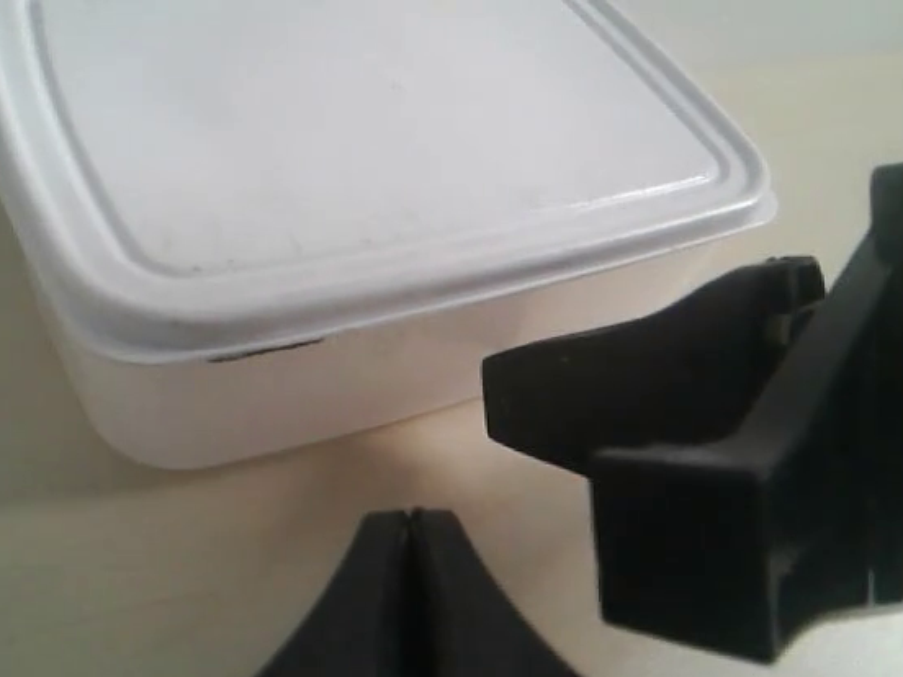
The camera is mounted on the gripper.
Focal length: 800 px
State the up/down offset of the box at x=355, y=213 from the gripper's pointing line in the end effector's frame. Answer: Shift 4.0 cm up to line up.
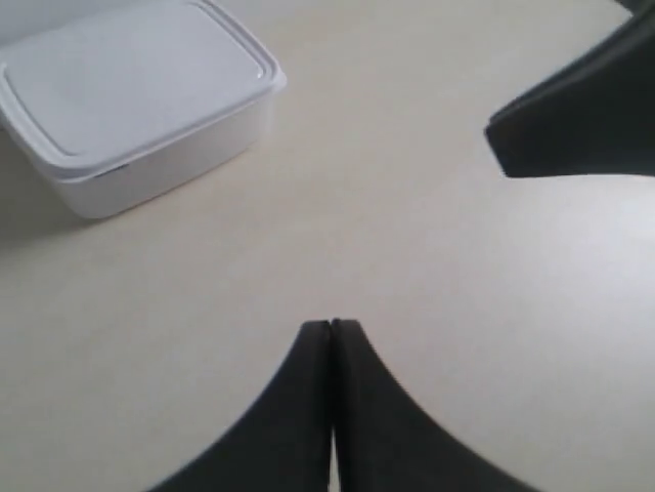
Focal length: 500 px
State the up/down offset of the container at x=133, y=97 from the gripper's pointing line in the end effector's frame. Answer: Shift 3.1 cm up to line up.
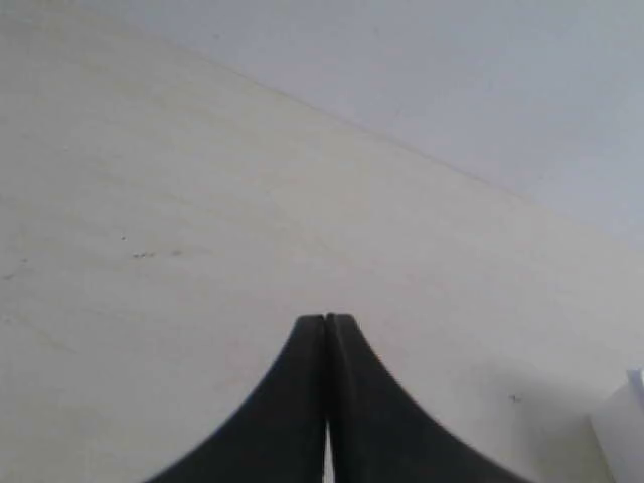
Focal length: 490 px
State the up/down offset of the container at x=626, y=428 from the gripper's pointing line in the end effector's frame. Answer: Shift 22.7 cm down to line up.
